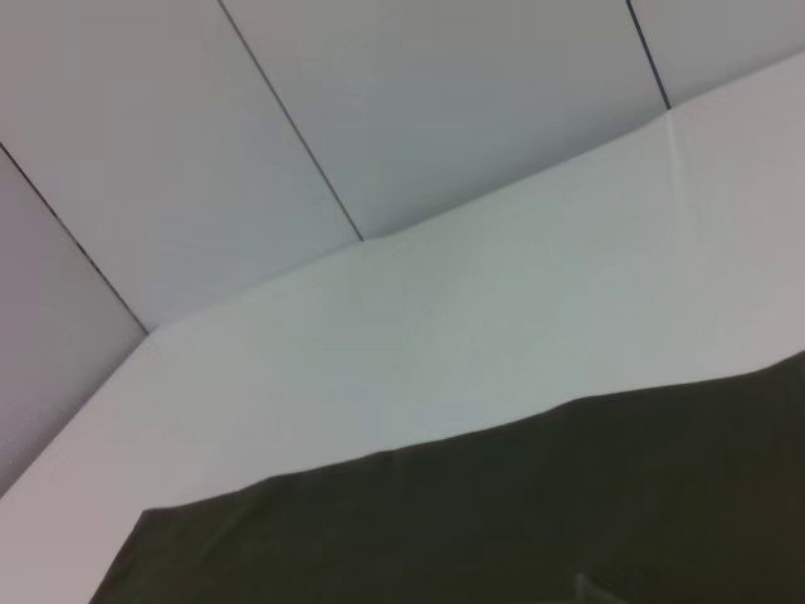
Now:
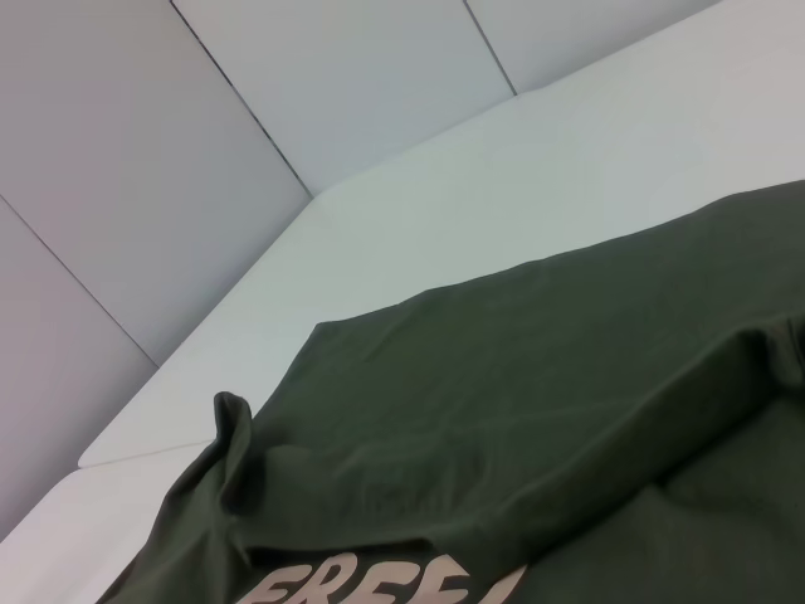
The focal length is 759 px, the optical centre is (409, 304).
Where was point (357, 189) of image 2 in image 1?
[197, 328]
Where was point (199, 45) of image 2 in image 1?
[18, 175]
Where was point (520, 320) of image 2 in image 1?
[373, 533]
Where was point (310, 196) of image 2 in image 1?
[144, 332]
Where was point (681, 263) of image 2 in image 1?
[539, 477]
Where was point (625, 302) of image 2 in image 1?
[485, 523]
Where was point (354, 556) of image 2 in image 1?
out of view
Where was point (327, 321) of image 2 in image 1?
[156, 507]
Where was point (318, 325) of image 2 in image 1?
[145, 512]
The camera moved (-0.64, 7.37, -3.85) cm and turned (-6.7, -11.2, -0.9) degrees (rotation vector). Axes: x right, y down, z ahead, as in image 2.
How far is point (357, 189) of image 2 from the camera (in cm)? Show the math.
Same point in image 1: (197, 328)
Lens distortion: small
Without the rotation = (197, 328) rotated by (6.7, 11.2, 0.9) degrees = (351, 237)
Shift in y = 237 - 189 = 48 px
Pixels from centre = 237 - 304 = -67 px
Depth = (focal length × move down - pixels from centre × move ahead) / shift = (759 × 7.37 - (-67) × (-3.85)) / 48 = (5593.83 - 257.95) / 48 = 5335.88 / 48 = 111.2 cm
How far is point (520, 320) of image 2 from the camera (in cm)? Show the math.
Same point in image 1: (373, 533)
Lens distortion: small
Without the rotation = (373, 533) rotated by (6.7, 11.2, 0.9) degrees = (518, 441)
Shift in y = 441 - 320 = 121 px
Pixels from centre = 441 - 304 = 137 px
Depth = (focal length × move down - pixels from centre × move ahead) / shift = (759 × 7.37 - 137 × (-3.85)) / 121 = (5593.83 - (-527.45)) / 121 = 6121.28 / 121 = 50.6 cm
